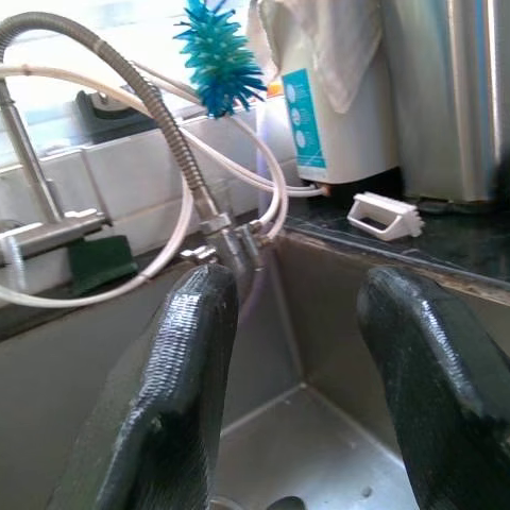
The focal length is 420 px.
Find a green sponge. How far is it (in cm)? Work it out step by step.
Location: (100, 260)
Endpoints: (71, 271), (130, 249)
Apparent size = sqrt((130 - 71)**2 + (271 - 249)**2) = 63 px
Actual size ~ 6.1 cm
Distance from the camera = focal length * actual size / apparent size = 420 * 6.1 / 63 = 40.7 cm
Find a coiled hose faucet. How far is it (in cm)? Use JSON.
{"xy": [232, 250], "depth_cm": 33.4}
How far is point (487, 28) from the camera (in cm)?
30.6
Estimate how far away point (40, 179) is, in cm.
38.4
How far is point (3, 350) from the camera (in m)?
0.371
